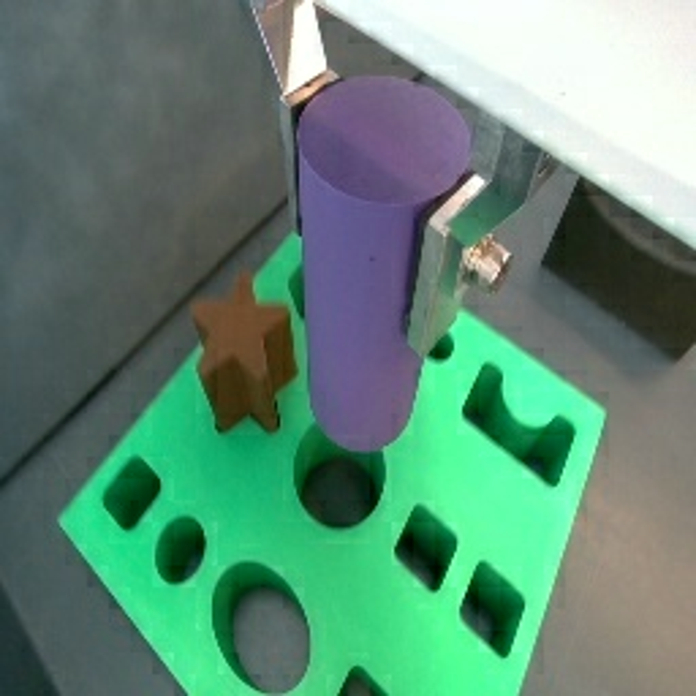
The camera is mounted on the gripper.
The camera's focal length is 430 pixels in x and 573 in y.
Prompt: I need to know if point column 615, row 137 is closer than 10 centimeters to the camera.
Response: Yes.

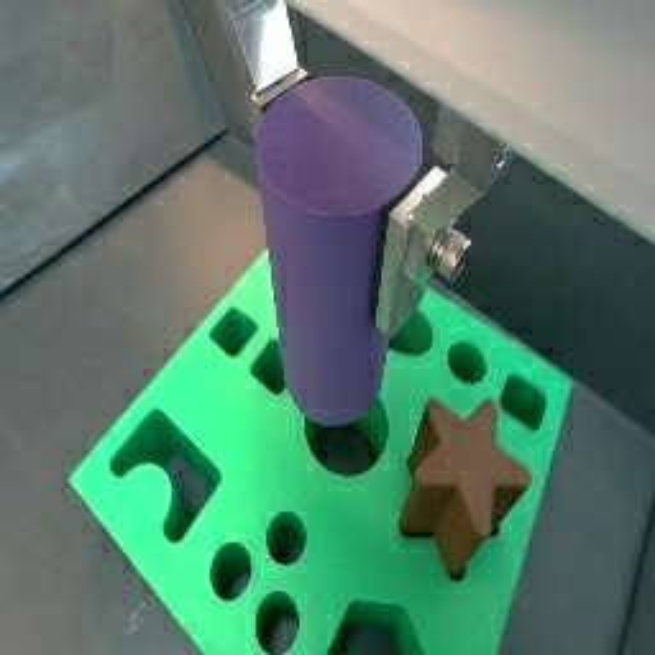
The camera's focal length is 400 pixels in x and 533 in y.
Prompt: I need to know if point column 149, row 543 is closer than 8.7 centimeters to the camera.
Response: No.

